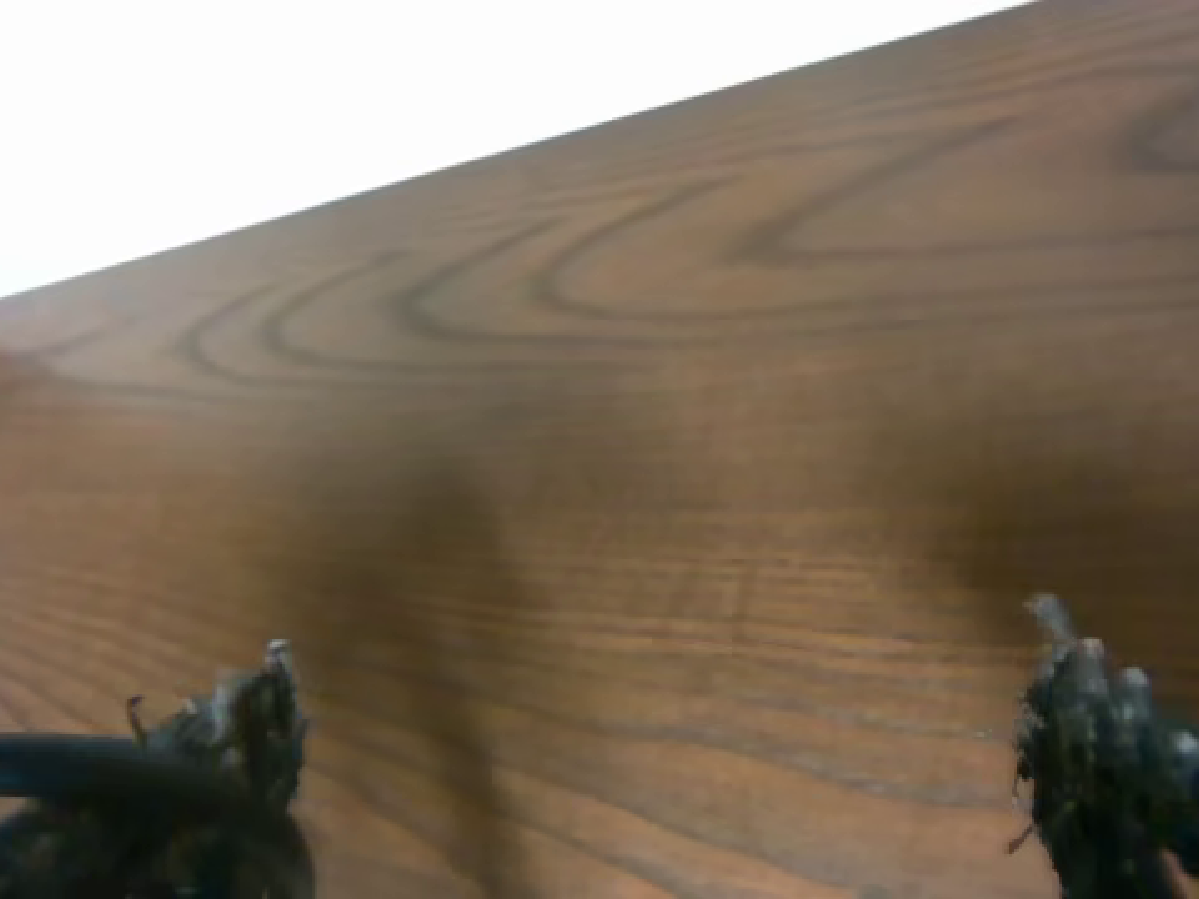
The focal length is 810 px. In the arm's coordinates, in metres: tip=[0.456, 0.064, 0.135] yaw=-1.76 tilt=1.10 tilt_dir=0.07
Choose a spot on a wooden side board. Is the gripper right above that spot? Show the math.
Wooden side board: pixel (633, 428)
Where the gripper would land: (901, 884)
Error right in the picture ≈ -0.074 m
Error up in the picture ≈ 0.159 m
Picture right, in the arm's axes = (cos(yaw), sin(yaw)) = (cos(-1.76), sin(-1.76)) = (-0.188, -0.982)
Picture up, in the arm's axes = (-sin(yaw), cos(yaw)) = (0.982, -0.188)
Move = error right × picture right + error up × picture up = -0.074 × (-0.188, -0.982) + 0.159 × (0.982, -0.188) = (0.170, 0.043) m
New position = tip + move = (0.456, 0.064) + (0.170, 0.043) = (0.626, 0.107) m
Length of the move = √(0.170² + 0.043²) = 0.175 m
Lined up (within 0.02 m)? 0.175 ≥ 0.02, so no
